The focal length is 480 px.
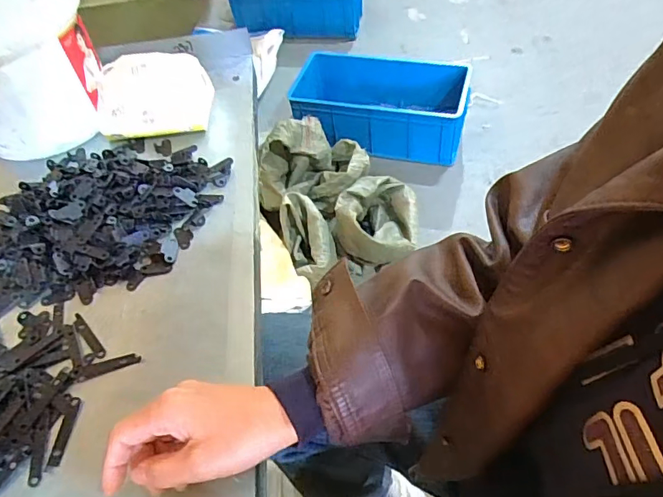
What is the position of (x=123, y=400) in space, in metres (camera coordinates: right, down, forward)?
(-0.162, 0.119, 0.386)

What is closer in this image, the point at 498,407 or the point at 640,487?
the point at 640,487

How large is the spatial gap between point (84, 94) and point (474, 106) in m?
1.559

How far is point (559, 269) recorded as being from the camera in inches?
9.53

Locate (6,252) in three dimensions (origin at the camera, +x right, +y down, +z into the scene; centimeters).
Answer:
(-31.0, 0.4, 47.7)

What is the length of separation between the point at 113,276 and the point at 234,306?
0.125m

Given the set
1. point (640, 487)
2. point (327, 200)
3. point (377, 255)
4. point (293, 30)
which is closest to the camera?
point (640, 487)

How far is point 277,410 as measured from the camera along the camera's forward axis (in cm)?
30.3

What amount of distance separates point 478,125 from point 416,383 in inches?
62.32

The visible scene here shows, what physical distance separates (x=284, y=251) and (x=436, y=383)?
1.075 meters

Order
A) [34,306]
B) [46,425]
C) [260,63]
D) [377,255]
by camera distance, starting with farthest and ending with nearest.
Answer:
1. [260,63]
2. [377,255]
3. [34,306]
4. [46,425]

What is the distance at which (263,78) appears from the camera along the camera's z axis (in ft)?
6.729

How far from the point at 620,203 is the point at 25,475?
1.362 feet

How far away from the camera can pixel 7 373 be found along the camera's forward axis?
39.6 centimetres

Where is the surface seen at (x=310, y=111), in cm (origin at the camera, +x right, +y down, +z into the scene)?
(-7.0, -45.3, 160.0)

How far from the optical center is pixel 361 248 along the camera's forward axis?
130.8 centimetres

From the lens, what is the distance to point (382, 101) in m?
1.807

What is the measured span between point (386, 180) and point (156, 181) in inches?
38.46

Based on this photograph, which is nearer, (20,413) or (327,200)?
(20,413)

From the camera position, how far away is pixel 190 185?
20.33 inches

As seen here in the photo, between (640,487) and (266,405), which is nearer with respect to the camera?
(640,487)

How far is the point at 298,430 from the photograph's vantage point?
0.301 metres

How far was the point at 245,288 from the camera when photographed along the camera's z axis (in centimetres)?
43.8
